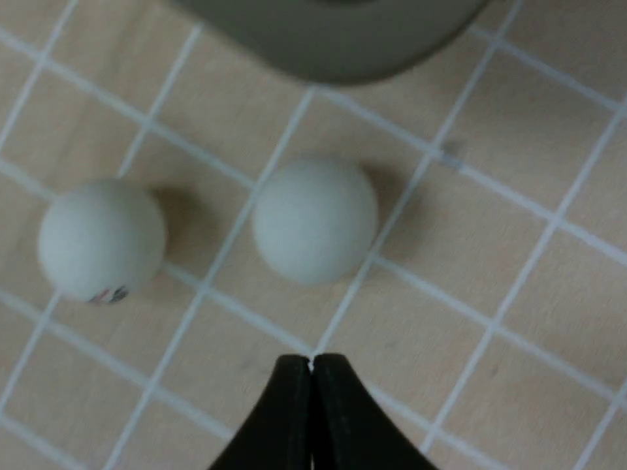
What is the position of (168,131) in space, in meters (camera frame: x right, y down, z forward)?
(-0.054, -0.038, 0.219)

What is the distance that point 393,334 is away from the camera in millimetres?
211

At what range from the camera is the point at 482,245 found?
0.209 m

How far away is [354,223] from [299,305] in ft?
0.152

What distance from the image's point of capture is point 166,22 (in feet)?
0.721

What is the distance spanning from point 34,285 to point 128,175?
56 millimetres

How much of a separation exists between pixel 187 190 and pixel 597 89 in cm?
14.7

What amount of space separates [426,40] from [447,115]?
91mm

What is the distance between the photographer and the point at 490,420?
0.682 feet

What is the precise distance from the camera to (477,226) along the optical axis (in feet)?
0.688

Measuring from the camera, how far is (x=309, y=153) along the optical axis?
0.214 meters

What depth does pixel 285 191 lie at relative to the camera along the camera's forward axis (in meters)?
0.186

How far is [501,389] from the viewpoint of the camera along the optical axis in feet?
0.682

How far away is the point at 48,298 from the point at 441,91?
0.536 feet

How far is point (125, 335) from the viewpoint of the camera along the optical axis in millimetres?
219

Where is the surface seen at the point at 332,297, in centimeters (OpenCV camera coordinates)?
(0.7, 2.3, 21.3)

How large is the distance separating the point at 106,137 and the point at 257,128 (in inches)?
2.27

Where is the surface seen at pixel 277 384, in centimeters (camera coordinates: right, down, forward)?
(-0.6, 2.5, 10.0)
